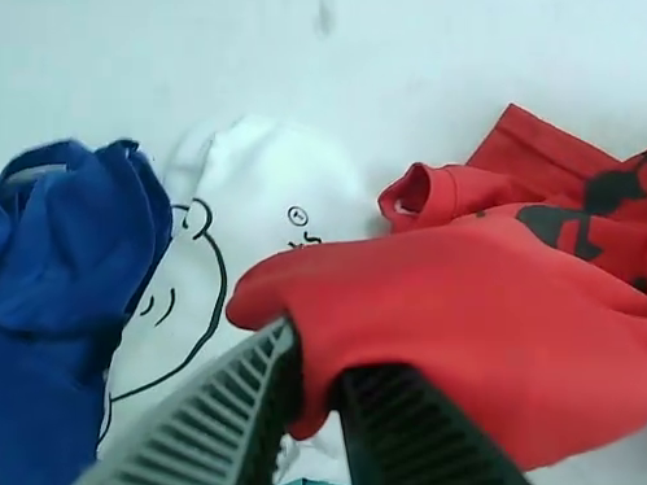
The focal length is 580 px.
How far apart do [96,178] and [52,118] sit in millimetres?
127

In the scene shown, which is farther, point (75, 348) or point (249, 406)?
point (75, 348)

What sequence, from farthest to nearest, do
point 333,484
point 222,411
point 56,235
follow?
point 56,235 > point 333,484 > point 222,411

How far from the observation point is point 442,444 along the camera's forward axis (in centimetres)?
9.2

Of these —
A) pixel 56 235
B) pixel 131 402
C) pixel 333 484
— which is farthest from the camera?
pixel 56 235

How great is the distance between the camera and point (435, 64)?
1.121ft

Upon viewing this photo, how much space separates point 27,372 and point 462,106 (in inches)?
11.01

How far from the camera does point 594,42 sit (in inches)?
12.42

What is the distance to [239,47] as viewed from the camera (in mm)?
385

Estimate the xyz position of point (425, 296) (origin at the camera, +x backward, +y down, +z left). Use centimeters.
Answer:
(-12.3, 1.1, -2.2)

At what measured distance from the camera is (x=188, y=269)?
0.289 meters

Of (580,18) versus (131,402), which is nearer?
(131,402)

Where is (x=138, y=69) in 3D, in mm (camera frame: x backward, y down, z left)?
(-408, -120, 129)

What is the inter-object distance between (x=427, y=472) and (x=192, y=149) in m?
0.303

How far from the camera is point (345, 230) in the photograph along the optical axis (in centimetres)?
31.6

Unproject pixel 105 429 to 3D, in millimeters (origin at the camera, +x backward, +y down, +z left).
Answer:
(-269, 84, 97)

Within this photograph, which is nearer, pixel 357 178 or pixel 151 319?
pixel 151 319

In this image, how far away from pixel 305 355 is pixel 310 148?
0.248 m

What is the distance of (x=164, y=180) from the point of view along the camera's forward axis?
35.4cm

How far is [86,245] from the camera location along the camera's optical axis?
1.095ft

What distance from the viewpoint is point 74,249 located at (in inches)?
13.32

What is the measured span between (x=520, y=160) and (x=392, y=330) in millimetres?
226

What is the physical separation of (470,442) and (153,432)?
49mm
